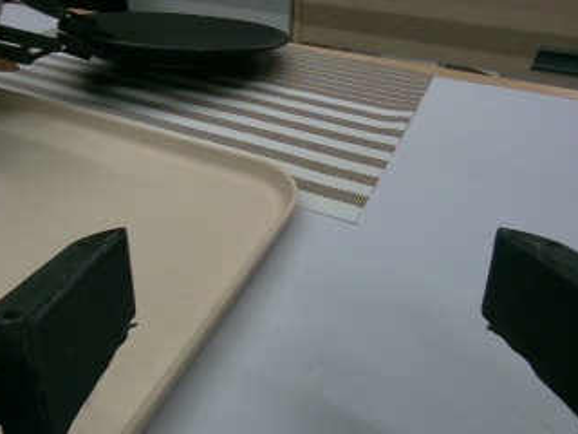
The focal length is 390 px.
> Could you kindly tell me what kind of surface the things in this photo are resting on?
They are resting on a pale, whitish tabletop.
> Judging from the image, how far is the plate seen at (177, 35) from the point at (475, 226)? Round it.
36 cm.
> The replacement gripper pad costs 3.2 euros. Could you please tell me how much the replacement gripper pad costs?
3.2 euros
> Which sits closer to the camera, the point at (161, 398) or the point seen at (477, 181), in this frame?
The point at (161, 398).
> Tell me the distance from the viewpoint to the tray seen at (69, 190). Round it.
22 cm.
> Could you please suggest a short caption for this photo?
Beige tray beside a striped mat
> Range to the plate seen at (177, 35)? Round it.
42 cm.
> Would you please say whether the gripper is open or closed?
The gripper is open, with its two dark fingers wide apart.
